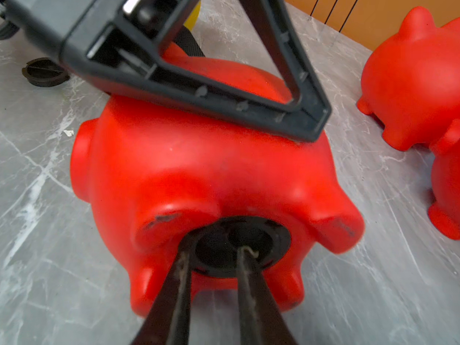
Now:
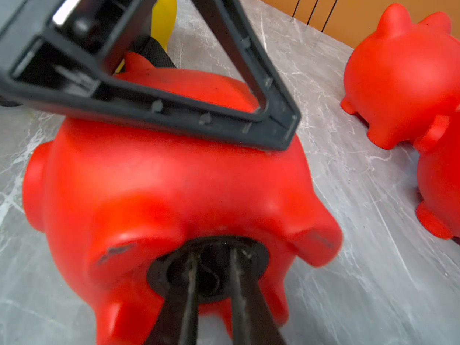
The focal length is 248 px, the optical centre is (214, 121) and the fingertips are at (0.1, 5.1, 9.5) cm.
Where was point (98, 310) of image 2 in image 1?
[132, 273]
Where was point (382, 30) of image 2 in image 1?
[404, 32]
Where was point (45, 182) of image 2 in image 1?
[91, 155]
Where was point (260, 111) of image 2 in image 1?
[293, 103]
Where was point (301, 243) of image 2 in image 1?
[325, 229]
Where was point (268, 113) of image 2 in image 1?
[301, 105]
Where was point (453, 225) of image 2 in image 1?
out of view
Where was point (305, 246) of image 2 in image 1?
[328, 233]
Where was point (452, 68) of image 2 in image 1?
out of view
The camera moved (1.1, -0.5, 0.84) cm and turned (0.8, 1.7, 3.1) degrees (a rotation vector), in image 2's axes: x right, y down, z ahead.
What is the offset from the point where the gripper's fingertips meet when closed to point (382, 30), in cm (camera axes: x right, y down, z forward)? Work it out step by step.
Match in image 1: (404, 32)
Lens distortion: small
Corrected for the turn = (404, 32) rotated by (-0.8, -1.7, -3.1) degrees = (387, 28)
Shift in x = 387 - 382 = 5 px, too small to triangulate
Estimated depth ≈ 24.5 cm
Right of the camera ≈ 16.6 cm
Down from the camera ≈ -8.3 cm
From the fingertips = (right, down, depth) - fingertips = (16.6, -8.3, 24.5) - (0.1, 5.1, 9.5) = (16.5, -13.4, 15.0) cm
If I closed now, would that point be between the fingertips? no
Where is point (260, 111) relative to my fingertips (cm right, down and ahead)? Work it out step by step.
Match in image 1: (293, 103)
Lens distortion: small
Corrected for the turn = (293, 103) rotated by (-0.8, -1.7, -3.1) degrees = (284, 103)
Shift in x = 284 - 260 = 24 px
Pixels from centre = 284 - 214 = 70 px
Depth = (focal length × move right - pixels from centre × move ahead) / shift = (248 × 1.1 - 70 × 0.84) / 24 = (272.8 - 58.8) / 24 = 214 / 24 = 8.9 cm
Right of the camera = (x - centre x) × depth / focal length = (260 - 214) × 8.9 / 248 = 1.7 cm
Down from the camera = (y - centre y) × depth / focal length = (111 - 121) × 8.9 / 248 = -0.4 cm
From the fingertips = (right, down, depth) - fingertips = (1.7, -0.4, 8.9) - (0.1, 5.1, 9.5) = (1.6, -5.5, -0.6) cm
If I closed now, would that point be between the fingertips? no
